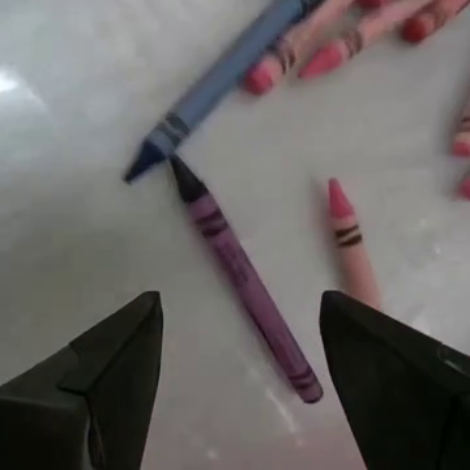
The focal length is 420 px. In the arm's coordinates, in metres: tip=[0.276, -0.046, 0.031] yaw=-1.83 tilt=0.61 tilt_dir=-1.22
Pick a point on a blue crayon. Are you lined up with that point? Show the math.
Blue crayon: pixel (218, 72)
Spot straight below the gripper: (207, 304)
Offset right in the picture: about 0.003 m
Offset up in the picture: about 0.068 m
Picture right, in the arm's axes = (cos(yaw), sin(yaw)) = (cos(-1.83), sin(-1.83)) = (-0.256, -0.967)
Picture up, in the arm's axes = (-sin(yaw), cos(yaw)) = (0.967, -0.256)
Move = offset right * picture right + offset up * picture up = 0.003 * (-0.256, -0.967) + 0.068 * (0.967, -0.256) = (0.065, -0.020) m
Target = tip + move = (0.276, -0.046) + (0.065, -0.020) = (0.341, -0.066) m
Length of the move = sqrt(0.065^2 + (-0.020)^2) = 0.068 m
Lined up (within 0.02 m)? 0.068 >= 0.02, so no
